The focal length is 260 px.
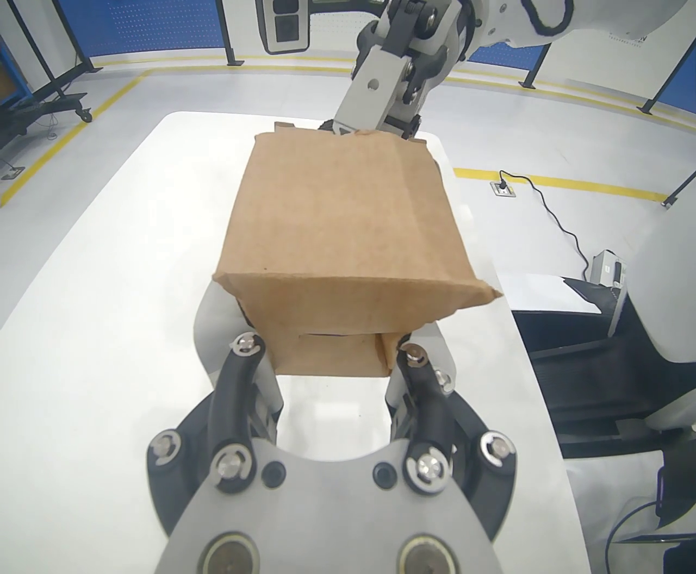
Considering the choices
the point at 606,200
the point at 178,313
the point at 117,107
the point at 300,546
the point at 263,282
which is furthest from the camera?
the point at 117,107

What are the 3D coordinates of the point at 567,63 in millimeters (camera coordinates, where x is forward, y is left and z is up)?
(2251, -2293, 2231)

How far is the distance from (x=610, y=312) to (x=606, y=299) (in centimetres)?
5.0

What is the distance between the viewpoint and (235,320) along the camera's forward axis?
9.9 cm

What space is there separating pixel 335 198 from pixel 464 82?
10.769 feet

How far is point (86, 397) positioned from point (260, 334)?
0.257 metres

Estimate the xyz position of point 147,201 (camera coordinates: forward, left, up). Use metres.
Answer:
(0.383, 0.281, 0.137)

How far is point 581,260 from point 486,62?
2340 mm

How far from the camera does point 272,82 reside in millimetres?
2190

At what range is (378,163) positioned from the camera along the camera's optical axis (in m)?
0.099

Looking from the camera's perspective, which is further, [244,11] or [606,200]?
[244,11]

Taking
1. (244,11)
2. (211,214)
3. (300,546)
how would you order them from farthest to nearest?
(244,11)
(211,214)
(300,546)

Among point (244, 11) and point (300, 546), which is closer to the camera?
point (300, 546)

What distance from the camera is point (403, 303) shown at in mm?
81

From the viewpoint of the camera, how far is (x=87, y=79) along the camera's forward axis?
226.6 centimetres

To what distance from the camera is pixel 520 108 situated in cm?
210.7

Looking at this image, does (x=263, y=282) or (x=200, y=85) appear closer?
(x=263, y=282)

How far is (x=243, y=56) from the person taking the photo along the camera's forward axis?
2.397 metres

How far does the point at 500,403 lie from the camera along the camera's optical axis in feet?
0.838

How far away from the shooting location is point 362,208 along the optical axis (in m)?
0.086

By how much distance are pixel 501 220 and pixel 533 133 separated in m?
1.182

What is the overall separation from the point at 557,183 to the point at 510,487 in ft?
6.992

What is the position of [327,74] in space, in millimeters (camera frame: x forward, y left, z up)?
(2334, 52, 2025)
